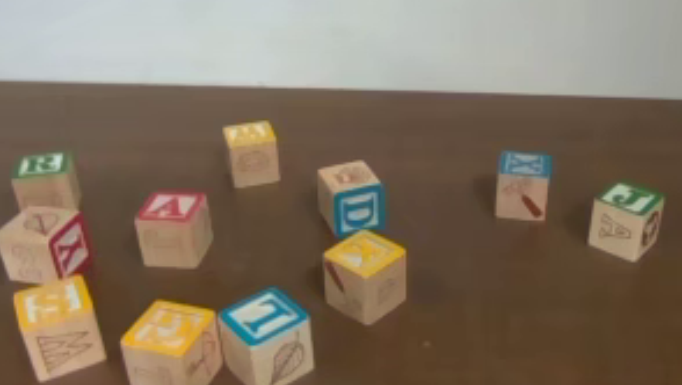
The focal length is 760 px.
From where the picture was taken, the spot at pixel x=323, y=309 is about 39.4 cm away.
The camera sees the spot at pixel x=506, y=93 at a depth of 62.7 cm.
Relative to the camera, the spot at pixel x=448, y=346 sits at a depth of 36.3 cm.
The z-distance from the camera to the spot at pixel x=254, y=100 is 62.8 cm.
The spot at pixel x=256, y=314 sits 34.4 cm from the camera.
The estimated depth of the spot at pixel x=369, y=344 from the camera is 36.8 cm.
